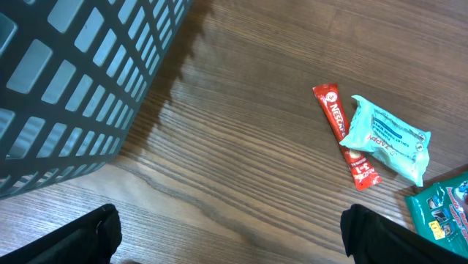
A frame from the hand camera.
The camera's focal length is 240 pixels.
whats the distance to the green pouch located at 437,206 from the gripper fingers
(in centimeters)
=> 35.3 cm.
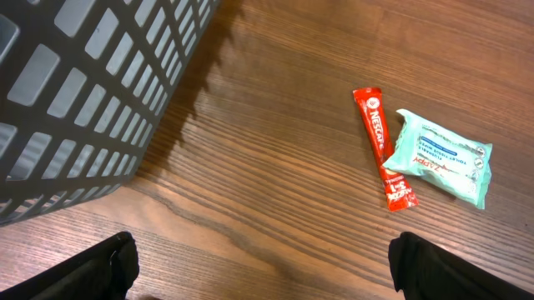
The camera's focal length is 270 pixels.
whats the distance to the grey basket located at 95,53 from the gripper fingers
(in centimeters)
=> 14.0 cm.
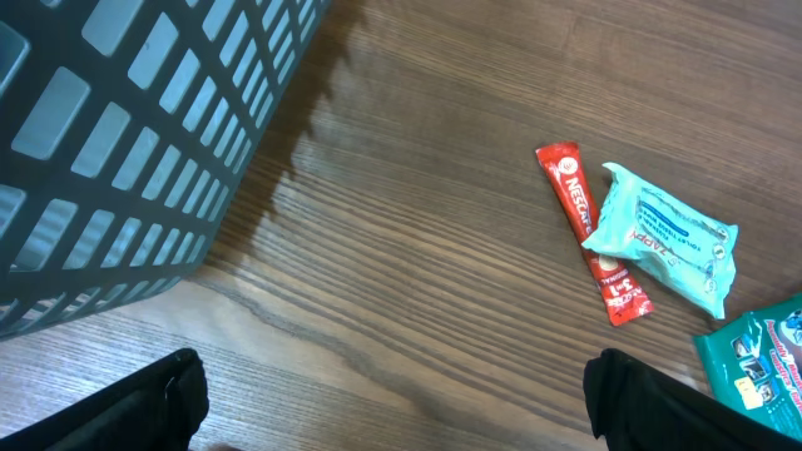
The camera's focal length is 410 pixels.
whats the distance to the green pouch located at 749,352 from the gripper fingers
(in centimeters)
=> 35.3 cm.
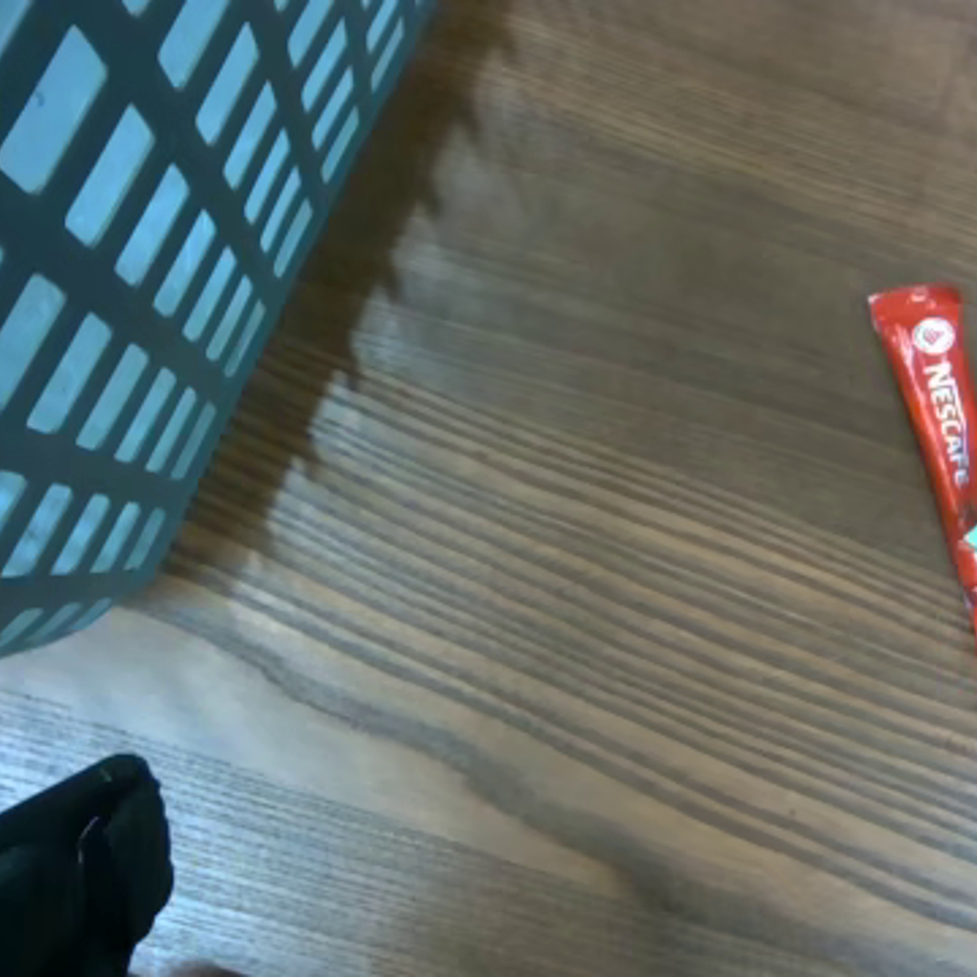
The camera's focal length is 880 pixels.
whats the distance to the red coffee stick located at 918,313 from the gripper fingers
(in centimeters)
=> 29.0 cm.
